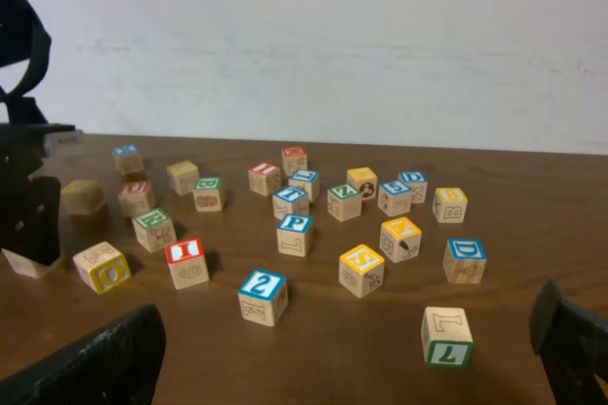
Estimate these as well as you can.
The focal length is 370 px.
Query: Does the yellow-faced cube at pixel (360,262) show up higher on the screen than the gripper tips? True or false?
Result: True.
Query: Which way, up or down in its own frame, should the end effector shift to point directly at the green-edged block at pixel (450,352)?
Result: Down.
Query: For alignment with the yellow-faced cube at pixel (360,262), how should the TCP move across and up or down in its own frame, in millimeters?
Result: Right 14 millimeters and down 106 millimeters.
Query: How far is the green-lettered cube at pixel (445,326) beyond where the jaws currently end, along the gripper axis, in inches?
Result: ~4.9 inches.
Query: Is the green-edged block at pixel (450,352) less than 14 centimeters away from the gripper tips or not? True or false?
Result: False.
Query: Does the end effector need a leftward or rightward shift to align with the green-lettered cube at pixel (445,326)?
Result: Right.
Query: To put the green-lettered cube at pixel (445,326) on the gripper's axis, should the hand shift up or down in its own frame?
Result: Down.
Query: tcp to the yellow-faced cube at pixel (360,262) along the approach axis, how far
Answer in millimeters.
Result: ~190 millimeters.
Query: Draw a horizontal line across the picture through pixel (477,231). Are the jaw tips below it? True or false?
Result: True.
